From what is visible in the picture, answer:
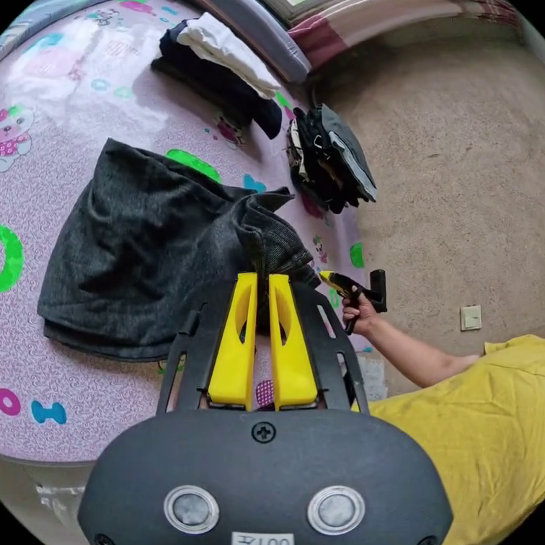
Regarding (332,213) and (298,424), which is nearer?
(298,424)

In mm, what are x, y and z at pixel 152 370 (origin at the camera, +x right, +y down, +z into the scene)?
(-161, 130, 225)

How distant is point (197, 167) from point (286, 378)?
403 millimetres

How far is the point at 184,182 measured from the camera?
27.7cm

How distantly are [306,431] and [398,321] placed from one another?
109.5 cm

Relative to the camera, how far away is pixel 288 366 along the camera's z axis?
0.234 ft

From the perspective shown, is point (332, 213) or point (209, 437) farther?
point (332, 213)

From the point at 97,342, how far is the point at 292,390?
0.24 m

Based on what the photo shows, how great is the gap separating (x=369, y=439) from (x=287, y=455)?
24 millimetres

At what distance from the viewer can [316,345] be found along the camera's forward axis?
7.9 centimetres

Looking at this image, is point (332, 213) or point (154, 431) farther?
point (332, 213)

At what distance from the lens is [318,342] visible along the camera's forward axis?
0.08 meters

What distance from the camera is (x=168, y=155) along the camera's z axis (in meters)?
0.30

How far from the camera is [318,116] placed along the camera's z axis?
1.782ft

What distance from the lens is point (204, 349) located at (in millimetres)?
74

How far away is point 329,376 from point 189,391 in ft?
0.17

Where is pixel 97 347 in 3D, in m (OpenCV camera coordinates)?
(-0.203, 0.085, 0.172)

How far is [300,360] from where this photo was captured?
0.07m

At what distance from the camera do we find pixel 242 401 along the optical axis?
0.06 meters

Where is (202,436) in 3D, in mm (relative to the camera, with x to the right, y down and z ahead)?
(-19, 45, 43)
